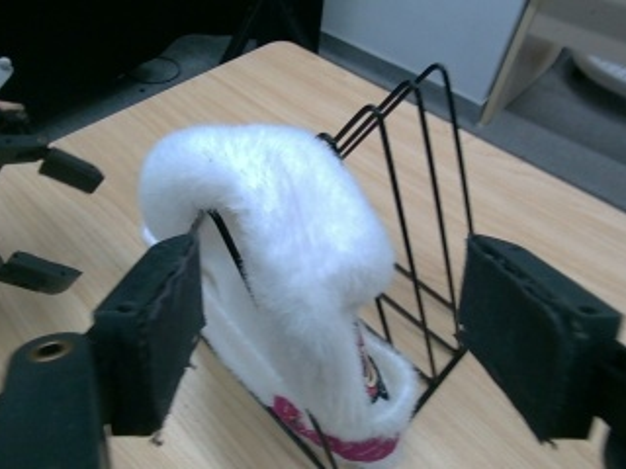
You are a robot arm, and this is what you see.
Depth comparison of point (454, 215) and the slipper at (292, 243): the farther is point (454, 215).
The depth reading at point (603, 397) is 69 millimetres.
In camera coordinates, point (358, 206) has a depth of 155 millimetres.
